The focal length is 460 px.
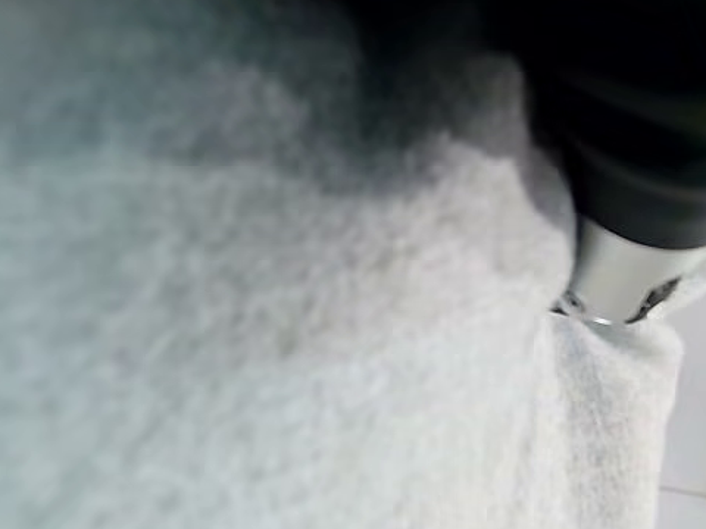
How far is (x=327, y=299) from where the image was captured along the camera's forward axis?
0.209 ft

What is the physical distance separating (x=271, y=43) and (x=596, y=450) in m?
0.112

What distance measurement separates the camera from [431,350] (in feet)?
0.237

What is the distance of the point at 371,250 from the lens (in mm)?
66

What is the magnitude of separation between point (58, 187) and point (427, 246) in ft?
0.152

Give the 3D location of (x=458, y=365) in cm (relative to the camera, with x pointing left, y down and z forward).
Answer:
(-1.8, 1.7, 7.6)

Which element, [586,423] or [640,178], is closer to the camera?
[640,178]

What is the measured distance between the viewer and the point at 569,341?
109mm

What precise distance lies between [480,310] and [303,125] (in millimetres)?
40

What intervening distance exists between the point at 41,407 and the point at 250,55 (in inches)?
1.93

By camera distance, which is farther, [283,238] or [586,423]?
[586,423]

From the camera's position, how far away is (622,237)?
0.250 feet

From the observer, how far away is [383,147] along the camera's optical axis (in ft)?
0.221

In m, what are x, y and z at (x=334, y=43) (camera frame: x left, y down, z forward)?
(0.002, -0.032, 0.067)

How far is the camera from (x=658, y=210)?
0.227 ft

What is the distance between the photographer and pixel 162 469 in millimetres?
57

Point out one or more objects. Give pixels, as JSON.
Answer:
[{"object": "grey cushion", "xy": [244, 325]}]
